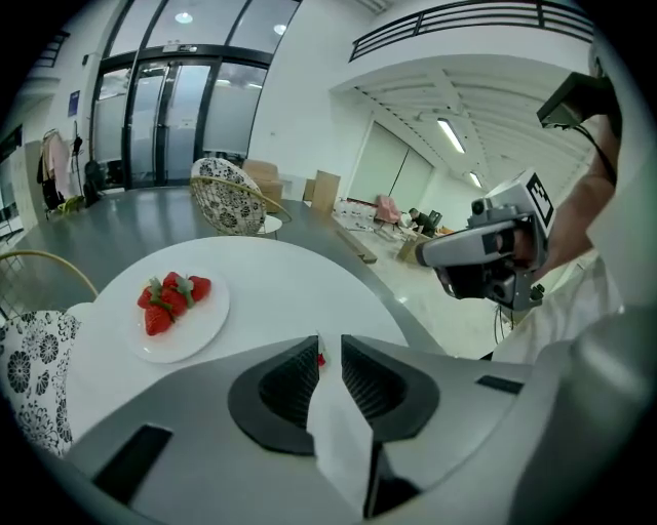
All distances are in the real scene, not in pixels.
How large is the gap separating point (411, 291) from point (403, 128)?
4223mm

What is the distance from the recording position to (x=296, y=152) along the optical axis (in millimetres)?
2623

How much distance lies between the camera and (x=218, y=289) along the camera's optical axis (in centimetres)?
19.2

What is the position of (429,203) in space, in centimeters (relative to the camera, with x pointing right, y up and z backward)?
(406.4, 241.6, -553.0)

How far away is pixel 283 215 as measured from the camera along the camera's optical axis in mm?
2292

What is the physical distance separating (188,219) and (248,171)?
3.511 ft

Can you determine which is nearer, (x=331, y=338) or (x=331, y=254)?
(x=331, y=338)

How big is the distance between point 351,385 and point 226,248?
314 mm

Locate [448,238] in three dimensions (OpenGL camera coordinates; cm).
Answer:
(10.9, 2.2, -12.3)

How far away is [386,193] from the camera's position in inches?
173.26

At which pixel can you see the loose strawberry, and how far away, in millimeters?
(322, 359), 161 millimeters

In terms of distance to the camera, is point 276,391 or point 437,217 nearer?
point 276,391

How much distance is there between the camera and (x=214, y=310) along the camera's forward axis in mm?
166

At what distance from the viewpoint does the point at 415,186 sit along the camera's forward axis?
15.550ft

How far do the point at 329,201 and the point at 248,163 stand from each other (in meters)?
1.944

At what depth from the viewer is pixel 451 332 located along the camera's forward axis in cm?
165.5

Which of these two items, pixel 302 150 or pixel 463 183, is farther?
pixel 463 183

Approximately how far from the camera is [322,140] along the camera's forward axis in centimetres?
269.1

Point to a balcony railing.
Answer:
[463,17]
